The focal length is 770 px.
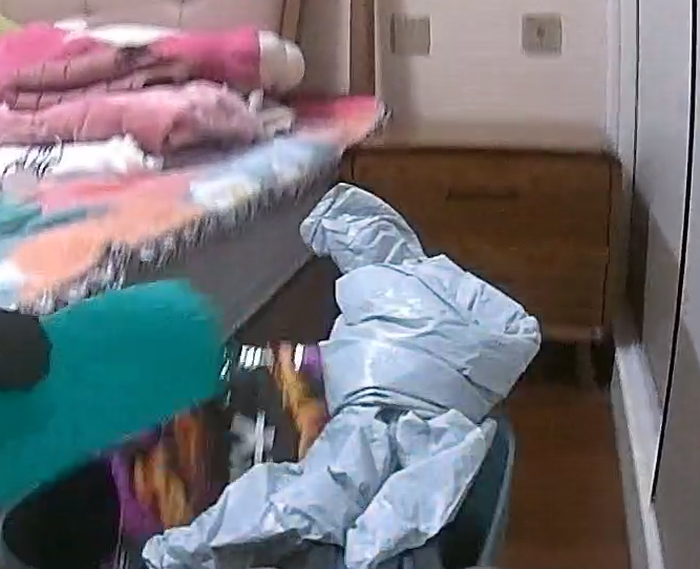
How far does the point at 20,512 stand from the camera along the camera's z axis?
34.8 centimetres

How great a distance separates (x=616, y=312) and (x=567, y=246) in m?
0.152

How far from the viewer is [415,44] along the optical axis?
163.9 centimetres

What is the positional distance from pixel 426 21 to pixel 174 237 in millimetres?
1015

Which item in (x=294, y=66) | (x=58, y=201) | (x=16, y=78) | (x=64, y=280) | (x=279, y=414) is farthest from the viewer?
(x=294, y=66)

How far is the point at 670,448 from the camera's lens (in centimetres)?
83.6

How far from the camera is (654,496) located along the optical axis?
2.969 feet

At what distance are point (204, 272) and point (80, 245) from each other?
19.4 cm

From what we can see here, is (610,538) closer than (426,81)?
Yes

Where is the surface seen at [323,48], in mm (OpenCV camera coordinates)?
(-57, -501, 1608)

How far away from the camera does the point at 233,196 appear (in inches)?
38.39

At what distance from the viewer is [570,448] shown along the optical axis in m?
1.213

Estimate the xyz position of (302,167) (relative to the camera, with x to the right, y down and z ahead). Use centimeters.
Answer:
(-7.3, -18.2, 120.6)

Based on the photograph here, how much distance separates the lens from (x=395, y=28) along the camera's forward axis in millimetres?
1638

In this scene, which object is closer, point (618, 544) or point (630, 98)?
point (618, 544)

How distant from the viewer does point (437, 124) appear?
1.675 meters

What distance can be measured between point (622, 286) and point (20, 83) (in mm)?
1107

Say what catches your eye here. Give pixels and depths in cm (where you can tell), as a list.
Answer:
- crumpled pale blue plastic bag (415, 367): 15.1 cm
- teal sheet (54, 411)
- dark bin (28, 550)
